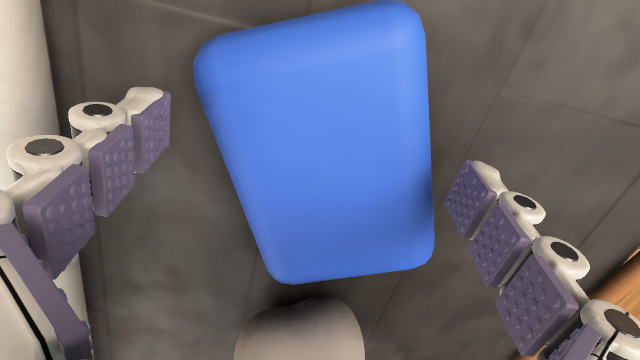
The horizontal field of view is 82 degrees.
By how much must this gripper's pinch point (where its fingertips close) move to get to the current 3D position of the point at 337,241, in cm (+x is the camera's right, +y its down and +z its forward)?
(0.9, 4.0, 2.4)

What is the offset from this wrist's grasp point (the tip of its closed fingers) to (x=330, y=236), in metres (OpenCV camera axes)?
(0.005, 0.038, 0.022)

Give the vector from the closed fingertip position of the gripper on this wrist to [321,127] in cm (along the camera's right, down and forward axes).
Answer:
(0.1, -0.8, -0.8)

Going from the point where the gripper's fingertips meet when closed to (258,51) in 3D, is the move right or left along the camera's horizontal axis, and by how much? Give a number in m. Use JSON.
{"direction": "left", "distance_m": 0.021}

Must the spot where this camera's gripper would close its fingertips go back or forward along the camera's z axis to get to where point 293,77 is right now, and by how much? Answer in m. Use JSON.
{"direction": "back", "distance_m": 0.018}

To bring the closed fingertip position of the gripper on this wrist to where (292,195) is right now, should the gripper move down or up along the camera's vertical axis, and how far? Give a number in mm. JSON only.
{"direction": "down", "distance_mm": 18}

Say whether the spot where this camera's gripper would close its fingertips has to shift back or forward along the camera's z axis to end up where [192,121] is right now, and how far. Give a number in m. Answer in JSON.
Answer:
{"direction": "forward", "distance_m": 0.024}

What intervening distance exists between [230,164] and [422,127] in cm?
8.0

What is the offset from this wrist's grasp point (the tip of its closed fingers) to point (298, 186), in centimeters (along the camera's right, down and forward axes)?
(-0.9, 1.4, 0.7)

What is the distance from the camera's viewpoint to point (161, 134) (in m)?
0.14

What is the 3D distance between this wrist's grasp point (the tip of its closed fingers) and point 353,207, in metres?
0.03

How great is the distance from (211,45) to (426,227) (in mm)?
120

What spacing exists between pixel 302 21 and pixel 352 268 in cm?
11.4

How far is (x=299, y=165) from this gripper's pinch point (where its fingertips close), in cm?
1.0

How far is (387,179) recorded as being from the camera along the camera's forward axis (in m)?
0.15

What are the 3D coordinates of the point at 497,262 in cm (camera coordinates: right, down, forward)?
(5.7, 2.6, 11.9)

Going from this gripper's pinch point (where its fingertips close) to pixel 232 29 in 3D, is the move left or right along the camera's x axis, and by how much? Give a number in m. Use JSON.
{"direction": "left", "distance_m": 0.035}

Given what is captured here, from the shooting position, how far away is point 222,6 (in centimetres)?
14.6

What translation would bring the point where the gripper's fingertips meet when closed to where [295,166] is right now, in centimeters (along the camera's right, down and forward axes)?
(-0.9, 0.6, 0.2)

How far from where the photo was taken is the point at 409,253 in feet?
0.58
